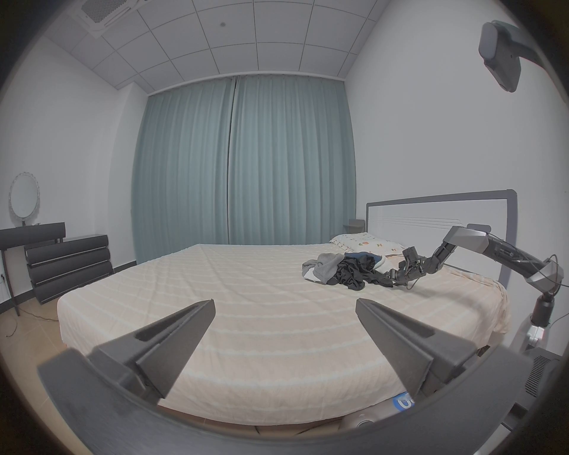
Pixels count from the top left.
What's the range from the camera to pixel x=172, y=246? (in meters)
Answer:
1.85 m
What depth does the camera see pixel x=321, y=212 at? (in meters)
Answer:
1.96 m
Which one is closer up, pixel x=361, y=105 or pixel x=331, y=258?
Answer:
Pixel x=331, y=258
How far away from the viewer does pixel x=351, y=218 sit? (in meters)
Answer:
2.02 m
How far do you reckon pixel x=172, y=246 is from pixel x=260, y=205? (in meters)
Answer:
1.36 m
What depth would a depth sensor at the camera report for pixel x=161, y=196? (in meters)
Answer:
1.78 m
